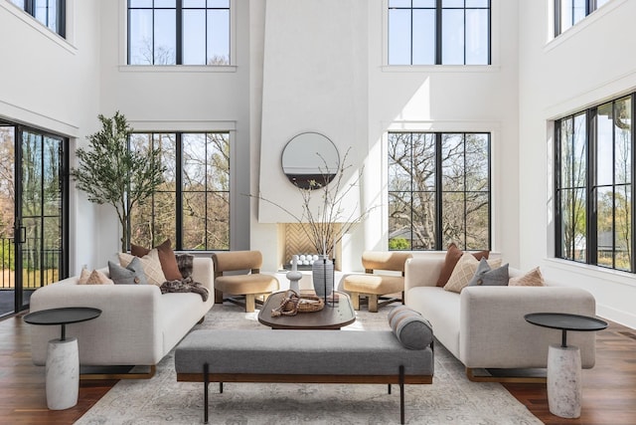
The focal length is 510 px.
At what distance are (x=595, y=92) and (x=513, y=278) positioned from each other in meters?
2.83

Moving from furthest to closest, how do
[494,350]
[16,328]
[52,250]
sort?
[52,250]
[16,328]
[494,350]

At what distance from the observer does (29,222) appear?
6301 millimetres

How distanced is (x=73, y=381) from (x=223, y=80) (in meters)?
5.85

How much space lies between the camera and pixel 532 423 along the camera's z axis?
300 cm

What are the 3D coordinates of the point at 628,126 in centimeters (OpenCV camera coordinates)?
(336, -92, 557)

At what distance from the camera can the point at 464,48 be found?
26.9 feet

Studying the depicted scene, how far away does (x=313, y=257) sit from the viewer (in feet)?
24.6

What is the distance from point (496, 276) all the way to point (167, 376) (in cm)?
275

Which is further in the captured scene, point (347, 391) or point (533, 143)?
point (533, 143)

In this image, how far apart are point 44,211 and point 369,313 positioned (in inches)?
172

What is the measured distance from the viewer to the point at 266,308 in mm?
4488

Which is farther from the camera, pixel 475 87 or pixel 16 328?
pixel 475 87

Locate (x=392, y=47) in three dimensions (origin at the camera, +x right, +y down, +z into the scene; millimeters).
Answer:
(1176, -2621, 8180)

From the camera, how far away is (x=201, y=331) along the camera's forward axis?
343 centimetres

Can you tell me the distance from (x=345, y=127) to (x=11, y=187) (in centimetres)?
435

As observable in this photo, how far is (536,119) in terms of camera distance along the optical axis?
7453 mm

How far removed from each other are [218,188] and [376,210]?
101 inches

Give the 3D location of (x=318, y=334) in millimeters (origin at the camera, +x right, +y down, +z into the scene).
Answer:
(3, 797, 3359)

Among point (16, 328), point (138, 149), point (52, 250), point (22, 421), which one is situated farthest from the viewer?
point (138, 149)

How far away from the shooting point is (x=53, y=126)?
22.0 ft

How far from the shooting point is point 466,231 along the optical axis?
322 inches
